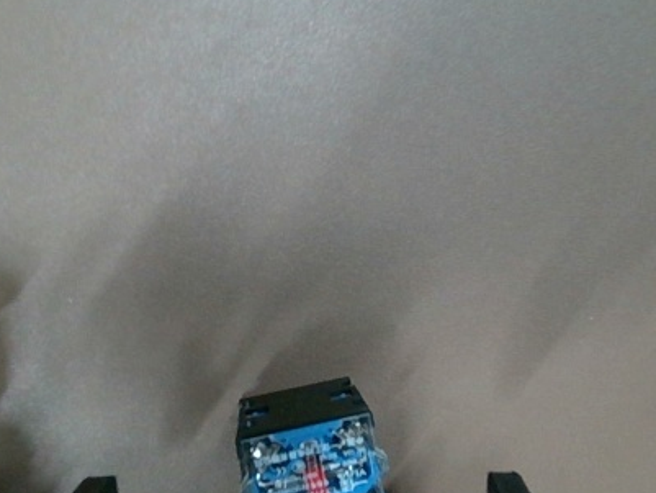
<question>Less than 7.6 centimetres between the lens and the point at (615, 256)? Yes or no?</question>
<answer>no</answer>
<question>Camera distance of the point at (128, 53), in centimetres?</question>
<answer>approximately 16.3 centimetres</answer>
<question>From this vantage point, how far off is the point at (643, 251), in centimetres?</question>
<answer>approximately 19.1 centimetres</answer>
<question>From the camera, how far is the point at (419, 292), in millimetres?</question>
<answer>approximately 182 millimetres</answer>
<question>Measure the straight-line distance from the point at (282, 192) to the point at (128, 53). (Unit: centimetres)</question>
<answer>approximately 5.3 centimetres</answer>
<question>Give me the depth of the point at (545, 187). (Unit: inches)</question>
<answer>approximately 7.2 inches</answer>
